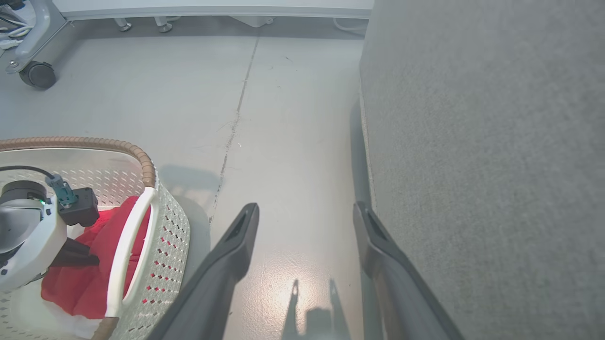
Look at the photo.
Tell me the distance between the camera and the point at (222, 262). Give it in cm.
about 7.6 centimetres
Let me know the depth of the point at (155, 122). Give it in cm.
about 48.1 centimetres
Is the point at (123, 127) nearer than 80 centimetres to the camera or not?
yes
